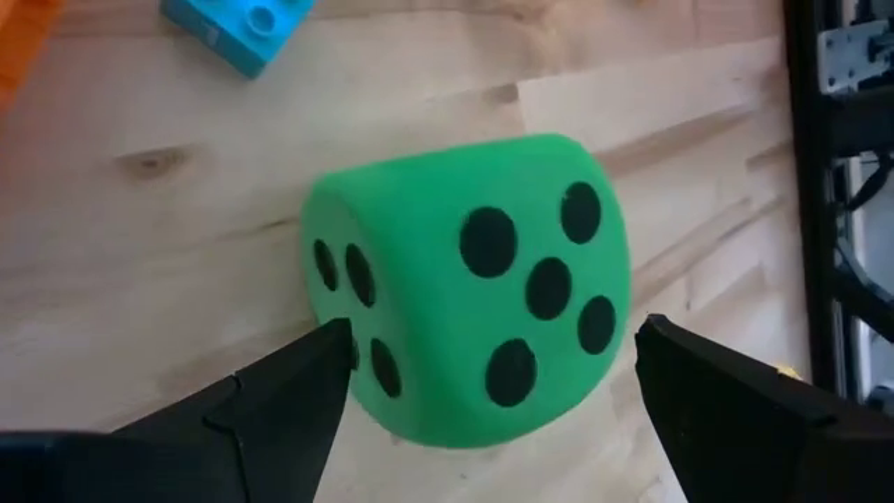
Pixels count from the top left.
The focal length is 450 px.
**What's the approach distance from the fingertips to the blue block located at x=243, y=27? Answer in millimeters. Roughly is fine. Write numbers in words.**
forty-six millimetres

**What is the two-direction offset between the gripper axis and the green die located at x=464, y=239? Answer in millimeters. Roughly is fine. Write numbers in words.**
seven millimetres to the left and twenty-four millimetres up

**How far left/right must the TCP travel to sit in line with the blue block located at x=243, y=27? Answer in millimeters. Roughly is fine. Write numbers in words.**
sixty-nine millimetres to the left

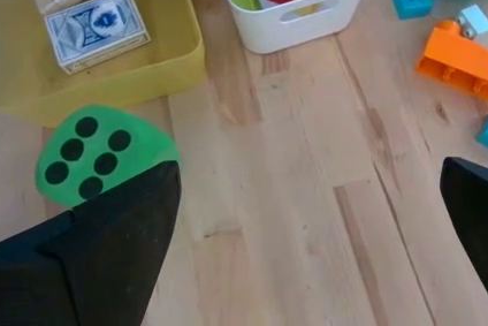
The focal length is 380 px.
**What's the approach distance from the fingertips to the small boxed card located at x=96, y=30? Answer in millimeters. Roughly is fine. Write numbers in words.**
two hundred ninety-two millimetres

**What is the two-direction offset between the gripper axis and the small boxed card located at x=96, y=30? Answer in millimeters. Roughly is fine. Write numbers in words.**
two hundred four millimetres to the left and four millimetres up

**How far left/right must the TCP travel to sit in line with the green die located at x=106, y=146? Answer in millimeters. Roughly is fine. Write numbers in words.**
one hundred forty-one millimetres to the left

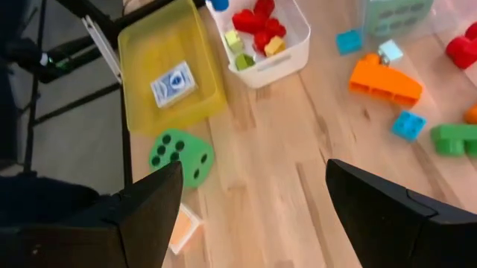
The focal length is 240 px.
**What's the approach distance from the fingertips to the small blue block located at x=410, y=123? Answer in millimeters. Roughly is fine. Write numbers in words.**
two hundred twenty-one millimetres

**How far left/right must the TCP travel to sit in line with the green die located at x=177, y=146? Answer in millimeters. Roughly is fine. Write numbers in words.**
one hundred five millimetres to the left

